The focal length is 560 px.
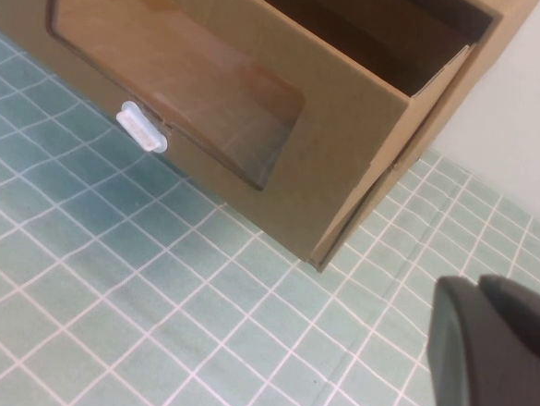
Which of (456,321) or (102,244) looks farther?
(102,244)

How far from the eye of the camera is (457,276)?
618 mm

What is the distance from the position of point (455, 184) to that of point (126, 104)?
52.1 cm

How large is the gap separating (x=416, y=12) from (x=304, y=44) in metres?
0.325

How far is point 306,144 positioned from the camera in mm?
302

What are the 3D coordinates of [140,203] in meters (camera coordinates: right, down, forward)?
(-0.123, 0.000, 0.529)

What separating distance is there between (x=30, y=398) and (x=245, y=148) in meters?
0.220

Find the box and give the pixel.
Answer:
[341, 111]

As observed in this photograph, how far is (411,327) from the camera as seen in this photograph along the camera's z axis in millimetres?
539

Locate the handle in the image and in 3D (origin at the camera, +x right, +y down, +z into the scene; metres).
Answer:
(141, 129), at (-0.080, -0.046, 0.348)

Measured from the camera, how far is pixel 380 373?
488mm

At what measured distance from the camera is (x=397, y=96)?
0.263 metres

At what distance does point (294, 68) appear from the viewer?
0.925ft

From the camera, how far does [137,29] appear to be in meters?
0.404

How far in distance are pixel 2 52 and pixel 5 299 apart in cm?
32.2

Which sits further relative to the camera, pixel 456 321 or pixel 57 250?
pixel 57 250

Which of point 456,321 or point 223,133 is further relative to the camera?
point 223,133

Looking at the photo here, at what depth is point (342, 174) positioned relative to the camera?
0.300 m

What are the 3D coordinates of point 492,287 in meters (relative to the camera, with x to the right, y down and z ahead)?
(0.042, 0.016, 0.107)
